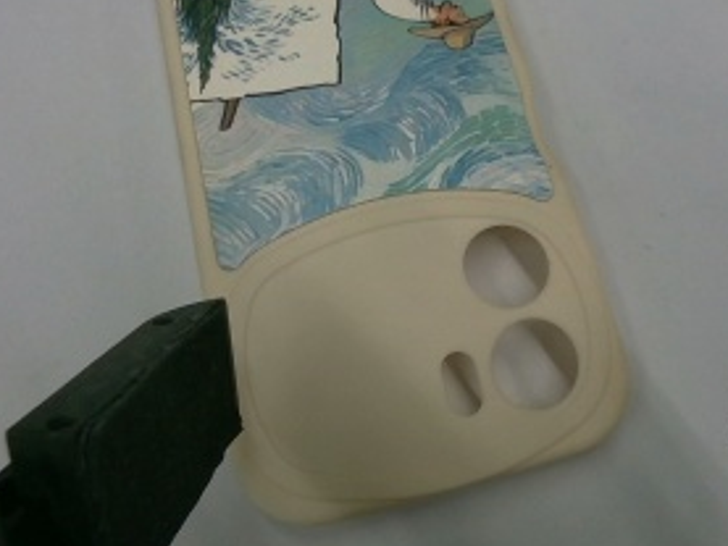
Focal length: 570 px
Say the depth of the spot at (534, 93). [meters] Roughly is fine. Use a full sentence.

From where the picture was taken, the spot at (534, 93) is about 0.14 meters away.

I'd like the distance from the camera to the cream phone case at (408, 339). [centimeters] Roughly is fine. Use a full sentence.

In camera coordinates, the cream phone case at (408, 339) has a depth of 12 centimeters.

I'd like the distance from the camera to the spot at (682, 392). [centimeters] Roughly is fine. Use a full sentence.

The camera is separated from the spot at (682, 392) by 12 centimeters.

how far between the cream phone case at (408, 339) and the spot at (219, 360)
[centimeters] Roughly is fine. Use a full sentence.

The vector from the cream phone case at (408, 339) to the spot at (219, 360) has a length of 5 centimeters.

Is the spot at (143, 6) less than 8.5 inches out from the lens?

Yep

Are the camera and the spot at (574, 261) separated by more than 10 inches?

Nope

